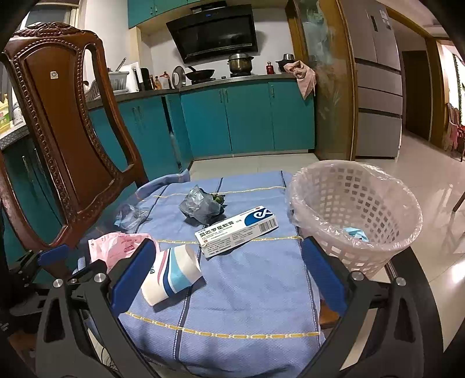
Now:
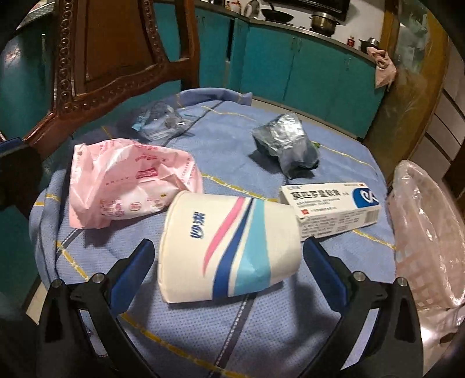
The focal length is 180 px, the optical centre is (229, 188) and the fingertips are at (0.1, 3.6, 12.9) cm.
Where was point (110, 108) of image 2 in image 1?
[98, 216]
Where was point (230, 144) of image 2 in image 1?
[173, 217]
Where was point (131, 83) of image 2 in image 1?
[104, 197]
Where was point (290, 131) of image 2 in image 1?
[195, 200]
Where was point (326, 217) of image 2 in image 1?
[220, 239]
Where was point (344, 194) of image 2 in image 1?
[238, 221]
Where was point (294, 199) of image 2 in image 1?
[200, 237]
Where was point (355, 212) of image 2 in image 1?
[246, 229]
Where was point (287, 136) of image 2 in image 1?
[194, 203]
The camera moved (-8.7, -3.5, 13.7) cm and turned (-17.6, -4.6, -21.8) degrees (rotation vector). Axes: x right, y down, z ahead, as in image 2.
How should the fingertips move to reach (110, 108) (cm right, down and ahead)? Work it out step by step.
Match in image 1: (98, 216)
Lens distortion: too large to triangulate
Estimated depth ≈ 17.9 cm
Right of the camera ≈ -15.6 cm
Down from the camera ≈ -10.5 cm
Offset = (right, down, depth) - fingertips = (-15.6, -10.5, 17.9) - (0.1, 3.6, 12.9) = (-15.7, -14.1, 5.0) cm
Between the fingers? no
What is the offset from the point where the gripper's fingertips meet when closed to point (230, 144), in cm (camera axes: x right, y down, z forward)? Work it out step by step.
Match in image 1: (173, 217)
Lens distortion: too large to triangulate
Estimated depth ≈ 23.9 cm
Right of the camera ≈ 0.1 cm
Down from the camera ≈ -6.1 cm
Offset = (right, down, depth) - fingertips = (0.1, -6.1, 23.9) - (0.1, 3.6, 12.9) = (0.0, -9.7, 11.0) cm
Between the fingers? no
